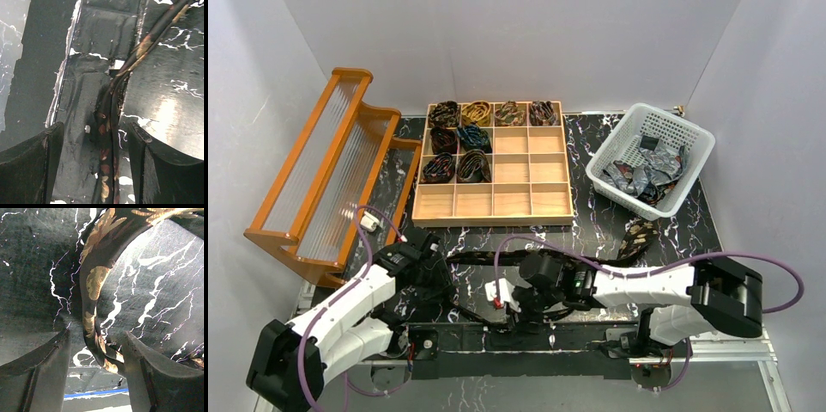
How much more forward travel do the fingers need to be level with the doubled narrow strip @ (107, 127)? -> 2.2 centimetres
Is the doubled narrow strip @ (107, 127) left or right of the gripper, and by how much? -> 1.2 centimetres to the right
